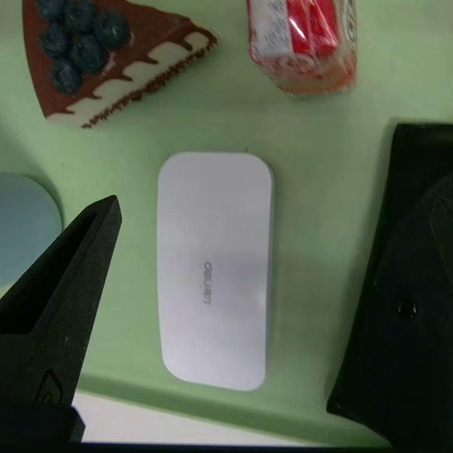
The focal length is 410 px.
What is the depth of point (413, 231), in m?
0.18
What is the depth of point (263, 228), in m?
0.20
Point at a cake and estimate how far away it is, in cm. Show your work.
Position in the image: (111, 48)
Opposite edges: (28, 63), (188, 63)
Apparent span = 188 − 28 = 160 px
Real span ≈ 7.9 cm
Depth = focal length × real span / apparent span = 410 × 7.9 / 160 = 20.2 cm
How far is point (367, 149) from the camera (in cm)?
21.0
